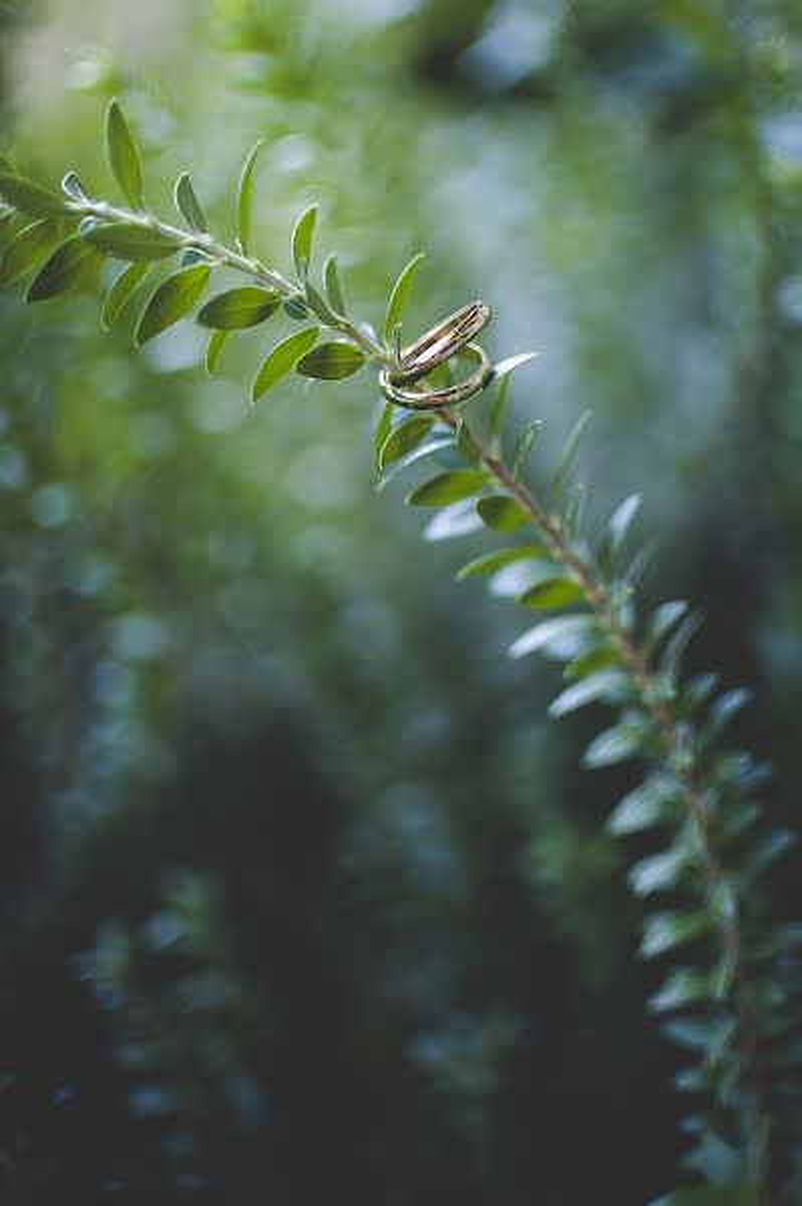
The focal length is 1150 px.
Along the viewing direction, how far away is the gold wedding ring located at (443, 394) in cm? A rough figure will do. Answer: 21
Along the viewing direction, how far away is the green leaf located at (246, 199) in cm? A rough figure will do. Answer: 22
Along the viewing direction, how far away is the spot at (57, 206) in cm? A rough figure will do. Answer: 21
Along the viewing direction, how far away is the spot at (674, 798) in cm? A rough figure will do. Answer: 28
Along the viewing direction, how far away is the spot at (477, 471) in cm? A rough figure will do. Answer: 24
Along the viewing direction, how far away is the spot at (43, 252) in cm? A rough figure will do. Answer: 22
